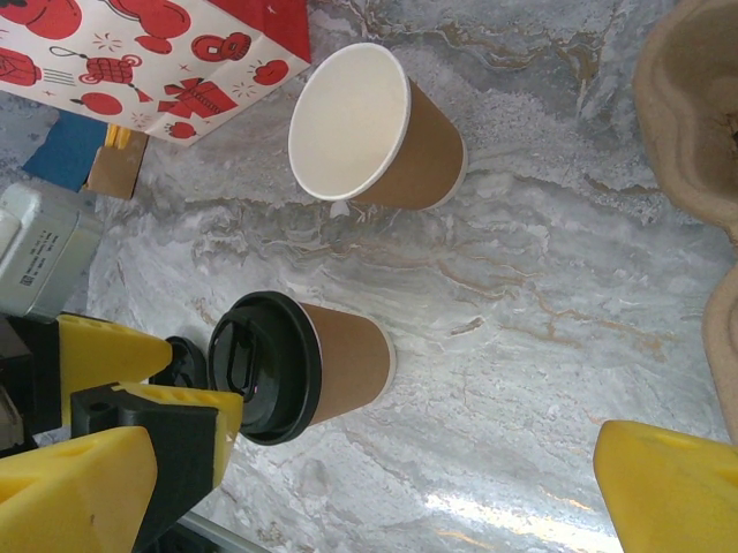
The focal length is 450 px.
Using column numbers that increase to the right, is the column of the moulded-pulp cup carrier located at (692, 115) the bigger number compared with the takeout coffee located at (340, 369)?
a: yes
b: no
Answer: a
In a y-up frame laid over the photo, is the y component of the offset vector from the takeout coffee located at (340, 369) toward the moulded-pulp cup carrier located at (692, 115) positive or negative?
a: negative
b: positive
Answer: b
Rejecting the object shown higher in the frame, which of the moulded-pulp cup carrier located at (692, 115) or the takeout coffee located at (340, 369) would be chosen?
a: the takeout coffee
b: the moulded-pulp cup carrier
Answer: a
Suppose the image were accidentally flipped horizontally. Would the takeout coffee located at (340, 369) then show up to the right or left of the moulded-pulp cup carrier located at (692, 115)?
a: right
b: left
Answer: a
